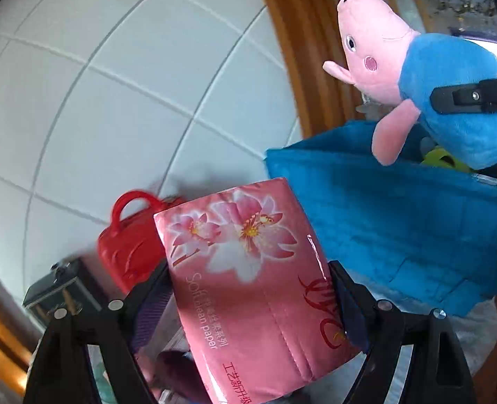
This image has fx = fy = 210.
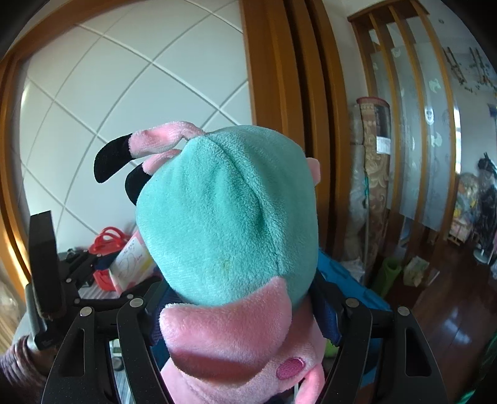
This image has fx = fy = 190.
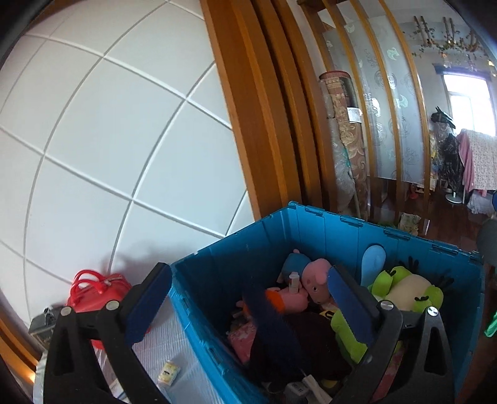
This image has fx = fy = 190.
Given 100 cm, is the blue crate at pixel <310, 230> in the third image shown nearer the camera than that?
yes

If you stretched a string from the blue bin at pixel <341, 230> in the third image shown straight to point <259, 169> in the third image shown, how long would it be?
Looks like 40.1 cm.

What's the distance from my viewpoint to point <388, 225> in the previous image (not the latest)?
Somewhere near 104.4 cm.

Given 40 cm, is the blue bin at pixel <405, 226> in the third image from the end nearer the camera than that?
yes

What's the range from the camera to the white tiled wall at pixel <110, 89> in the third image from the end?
That's 48.1 cm.

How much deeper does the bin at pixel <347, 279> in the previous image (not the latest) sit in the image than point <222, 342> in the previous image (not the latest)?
About 27.0 cm further away.

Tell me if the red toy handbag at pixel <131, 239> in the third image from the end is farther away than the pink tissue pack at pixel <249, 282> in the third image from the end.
yes

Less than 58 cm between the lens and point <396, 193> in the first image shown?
yes

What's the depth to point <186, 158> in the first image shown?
Somewhere near 68.1 cm.

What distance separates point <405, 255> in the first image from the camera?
That's 27.1 cm.

